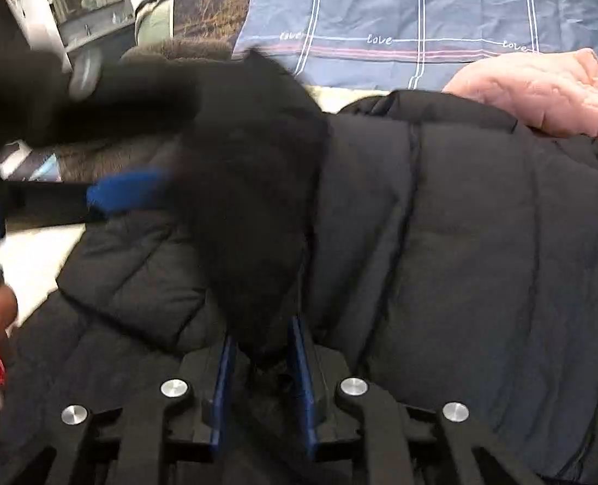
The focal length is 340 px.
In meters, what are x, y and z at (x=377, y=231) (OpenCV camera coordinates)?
(0.033, -0.005, 0.138)

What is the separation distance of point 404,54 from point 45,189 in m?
0.838

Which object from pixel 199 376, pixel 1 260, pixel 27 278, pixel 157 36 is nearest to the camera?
pixel 199 376

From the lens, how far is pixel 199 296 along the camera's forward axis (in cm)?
18.7

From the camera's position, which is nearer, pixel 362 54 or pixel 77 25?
pixel 362 54

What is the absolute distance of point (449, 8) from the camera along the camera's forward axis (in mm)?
647

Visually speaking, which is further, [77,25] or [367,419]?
[77,25]

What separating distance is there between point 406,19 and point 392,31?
57 mm

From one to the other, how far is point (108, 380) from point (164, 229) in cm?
12.1

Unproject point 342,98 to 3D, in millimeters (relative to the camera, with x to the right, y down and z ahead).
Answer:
(87, -271, 596)

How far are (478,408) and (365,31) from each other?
0.906 m

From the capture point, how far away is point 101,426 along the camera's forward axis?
6.2cm

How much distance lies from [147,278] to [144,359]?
0.061 metres

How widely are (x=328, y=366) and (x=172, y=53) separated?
1.250 feet

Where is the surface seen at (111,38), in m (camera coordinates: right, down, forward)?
(-1.642, -1.856, 2.282)

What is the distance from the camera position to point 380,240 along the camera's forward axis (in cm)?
13.7

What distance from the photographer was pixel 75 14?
7.332 feet

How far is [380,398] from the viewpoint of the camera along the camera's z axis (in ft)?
0.245

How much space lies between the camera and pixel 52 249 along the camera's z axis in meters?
0.318

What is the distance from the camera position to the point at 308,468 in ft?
0.372

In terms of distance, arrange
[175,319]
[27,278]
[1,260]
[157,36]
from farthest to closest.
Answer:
[157,36], [1,260], [27,278], [175,319]

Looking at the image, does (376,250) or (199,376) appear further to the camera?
(376,250)

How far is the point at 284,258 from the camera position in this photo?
11.4 centimetres
